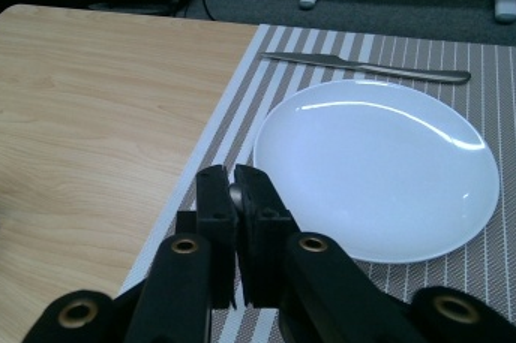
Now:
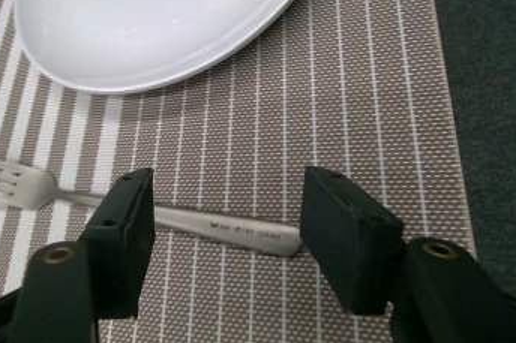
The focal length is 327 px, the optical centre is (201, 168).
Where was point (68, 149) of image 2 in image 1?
hidden
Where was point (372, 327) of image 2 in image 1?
out of view
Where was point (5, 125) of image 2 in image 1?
hidden
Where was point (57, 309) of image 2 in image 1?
on the gripper
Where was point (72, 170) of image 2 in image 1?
hidden
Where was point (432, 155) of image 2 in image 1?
out of view
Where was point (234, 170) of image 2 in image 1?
hidden
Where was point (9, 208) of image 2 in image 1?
hidden
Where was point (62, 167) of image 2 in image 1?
hidden
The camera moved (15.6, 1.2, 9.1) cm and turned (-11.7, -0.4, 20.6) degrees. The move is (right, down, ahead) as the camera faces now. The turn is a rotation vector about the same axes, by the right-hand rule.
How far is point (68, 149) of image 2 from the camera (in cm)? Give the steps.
Match in image 1: hidden, so can't triangulate
Depth ≈ 18.7 cm
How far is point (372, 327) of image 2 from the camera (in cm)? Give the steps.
Match in image 1: out of view, so can't triangulate
Depth ≈ 11.6 cm
